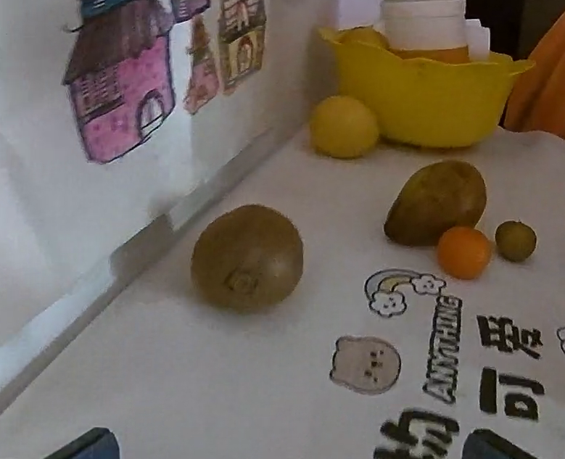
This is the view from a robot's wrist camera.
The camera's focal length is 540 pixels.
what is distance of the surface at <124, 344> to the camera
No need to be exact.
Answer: 24 centimetres.
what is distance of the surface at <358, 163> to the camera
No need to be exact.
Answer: 47 centimetres.
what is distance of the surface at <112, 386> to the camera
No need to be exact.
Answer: 22 centimetres.
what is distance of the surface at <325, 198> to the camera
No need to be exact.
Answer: 41 centimetres.
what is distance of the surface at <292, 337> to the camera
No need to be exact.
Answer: 26 centimetres.
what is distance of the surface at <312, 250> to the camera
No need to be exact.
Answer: 33 centimetres.
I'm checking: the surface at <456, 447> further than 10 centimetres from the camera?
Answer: Yes.
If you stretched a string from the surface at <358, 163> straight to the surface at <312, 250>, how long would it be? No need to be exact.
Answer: 16 centimetres.
